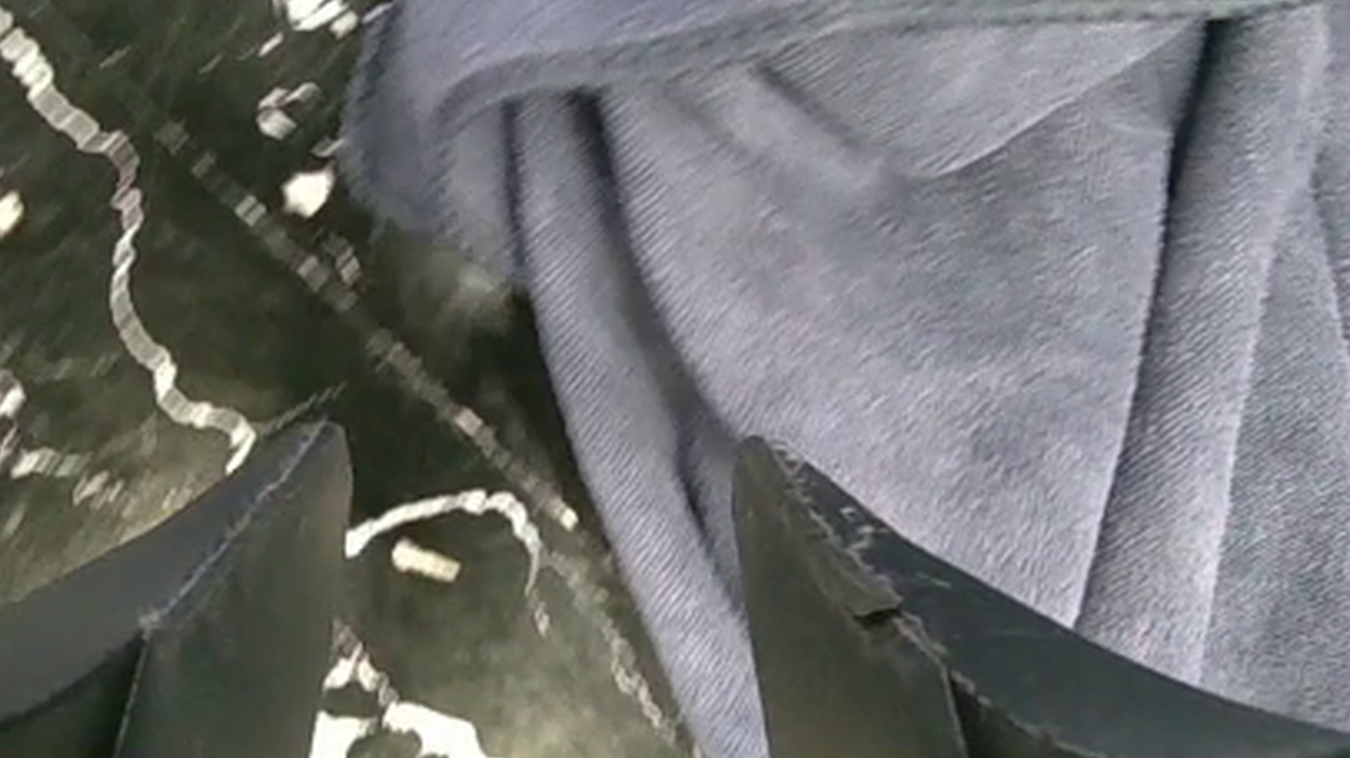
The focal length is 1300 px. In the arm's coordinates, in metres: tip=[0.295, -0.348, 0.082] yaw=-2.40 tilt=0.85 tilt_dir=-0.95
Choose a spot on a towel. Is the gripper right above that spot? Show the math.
Towel: at (939, 31)
Where the gripper would land: (488, 412)
Error right in the picture ≈ 0.054 m
Error up in the picture ≈ 0.056 m
Picture right, in the arm's axes = (cos(yaw), sin(yaw)) = (cos(-2.40), sin(-2.40)) = (-0.737, -0.675)
Picture up, in the arm's axes = (-sin(yaw), cos(yaw)) = (0.675, -0.737)
Move = error right × picture right + error up × picture up = 0.054 × (-0.737, -0.675) + 0.056 × (0.675, -0.737) = (-0.002, -0.078) m
New position = tip + move = (0.295, -0.348) + (-0.002, -0.078) = (0.293, -0.426) m
Length of the move = √((-0.002)² + (-0.078)²) = 0.078 m
Lined up (within 0.02 m)? 0.078 ≥ 0.02, so no
